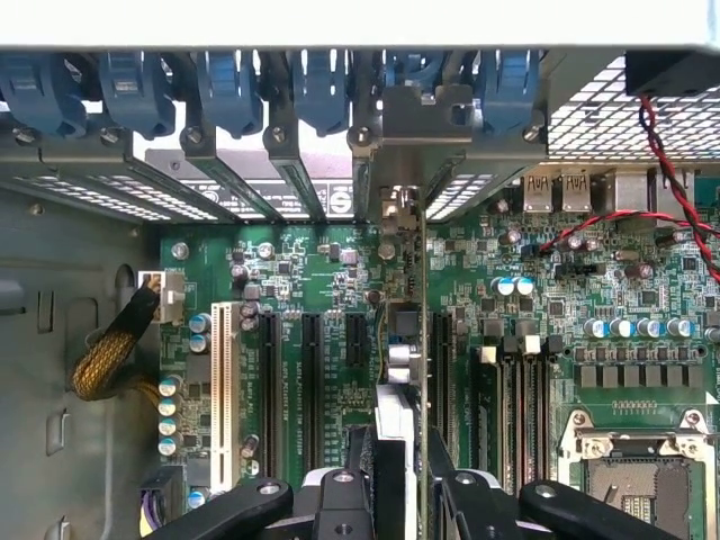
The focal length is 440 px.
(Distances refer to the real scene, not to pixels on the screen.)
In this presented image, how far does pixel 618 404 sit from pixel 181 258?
22.5 centimetres

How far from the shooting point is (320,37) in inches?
2.58

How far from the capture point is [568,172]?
19.7 cm

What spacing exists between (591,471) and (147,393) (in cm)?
21.6

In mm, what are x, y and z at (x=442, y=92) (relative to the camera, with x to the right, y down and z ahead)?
(19, -41, 99)

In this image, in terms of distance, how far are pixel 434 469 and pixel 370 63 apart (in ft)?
0.330

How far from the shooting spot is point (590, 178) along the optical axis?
202 mm

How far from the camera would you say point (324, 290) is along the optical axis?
8.51 inches

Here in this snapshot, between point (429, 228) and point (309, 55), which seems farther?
point (429, 228)

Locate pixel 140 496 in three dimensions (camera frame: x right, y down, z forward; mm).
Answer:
(-102, 103, 204)

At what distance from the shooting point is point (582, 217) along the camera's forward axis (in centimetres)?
21.5

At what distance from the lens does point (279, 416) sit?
0.213 metres

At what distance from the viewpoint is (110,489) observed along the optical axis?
7.28 inches

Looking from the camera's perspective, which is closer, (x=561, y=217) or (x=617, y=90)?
(x=617, y=90)

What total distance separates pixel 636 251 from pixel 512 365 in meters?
0.085

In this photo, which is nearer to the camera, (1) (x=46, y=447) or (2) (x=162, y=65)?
(2) (x=162, y=65)

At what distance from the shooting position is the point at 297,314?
21.5 cm

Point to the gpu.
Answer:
(399, 360)
